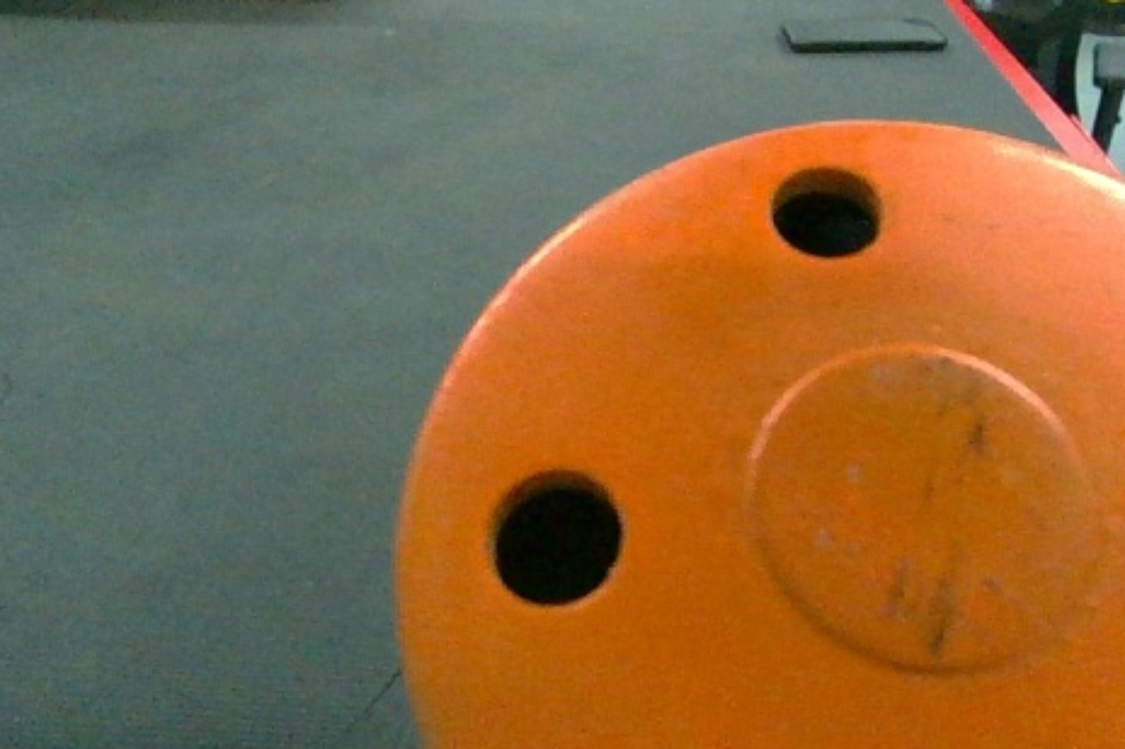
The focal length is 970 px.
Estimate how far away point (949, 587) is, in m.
0.064
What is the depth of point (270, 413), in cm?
47.8
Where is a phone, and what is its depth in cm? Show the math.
Pixel: (803, 32)
Endpoints: (784, 36), (944, 36)
Apparent size = 944 − 784 = 160 px
True size ≈ 17.8 cm
Distance from the camera = focal length × true size / apparent size = 970 × 17.8 / 160 = 107.9 cm
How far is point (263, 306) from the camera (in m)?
0.563
